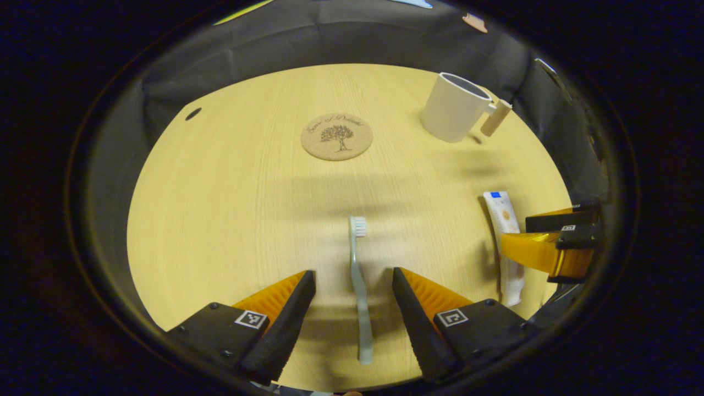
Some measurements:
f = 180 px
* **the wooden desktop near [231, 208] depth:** 17.5 cm
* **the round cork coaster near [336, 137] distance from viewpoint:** 21.5 cm
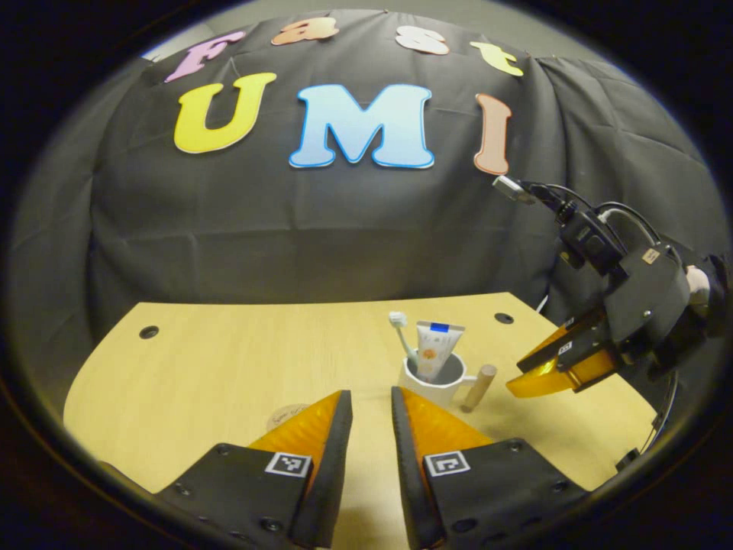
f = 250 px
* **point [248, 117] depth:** 51.8 cm
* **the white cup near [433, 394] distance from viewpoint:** 25.3 cm
